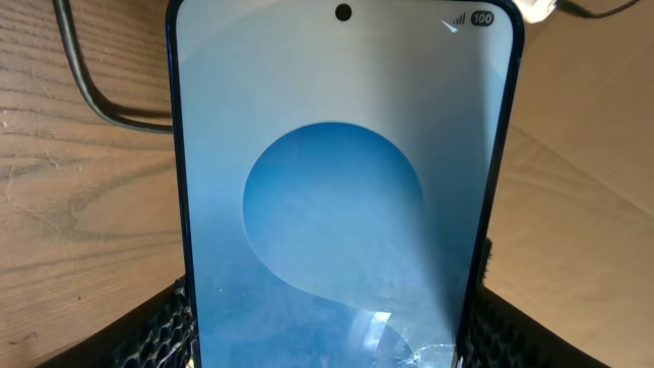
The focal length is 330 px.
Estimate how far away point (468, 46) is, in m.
0.069
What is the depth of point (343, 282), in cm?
8.7
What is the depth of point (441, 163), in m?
0.077
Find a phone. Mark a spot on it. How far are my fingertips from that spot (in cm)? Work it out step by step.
Where the fingertips would meet: at (325, 302), depth ≈ 9.5 cm
Phone: at (343, 97), depth ≈ 7.4 cm
Forward = object depth - fingertip depth = 7.4 - 9.5 = -2.1 cm
Right of the fingertips ≈ 0.4 cm
Down from the fingertips ≈ -5.3 cm
Straight-line distance = √(forward² + right² + down²) = √((-2.1)² + 0.4² + (-5.3)²) = 5.7 cm
